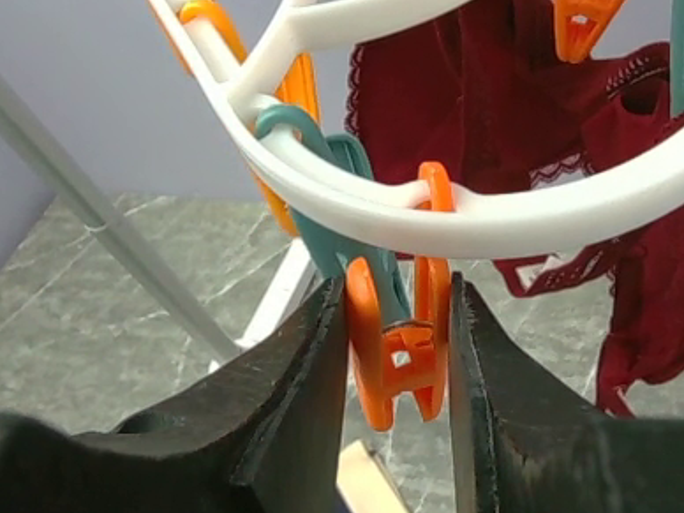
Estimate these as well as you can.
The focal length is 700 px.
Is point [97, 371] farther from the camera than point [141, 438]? Yes.
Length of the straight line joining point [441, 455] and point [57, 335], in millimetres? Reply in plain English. I get 471 millimetres.
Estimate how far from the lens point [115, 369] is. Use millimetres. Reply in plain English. That's 748 millimetres.
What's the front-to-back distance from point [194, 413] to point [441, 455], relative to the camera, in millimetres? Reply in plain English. The gap is 481 millimetres.
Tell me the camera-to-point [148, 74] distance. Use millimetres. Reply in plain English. The camera is 722 millimetres from point [148, 74].
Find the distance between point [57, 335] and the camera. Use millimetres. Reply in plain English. About 812 millimetres.
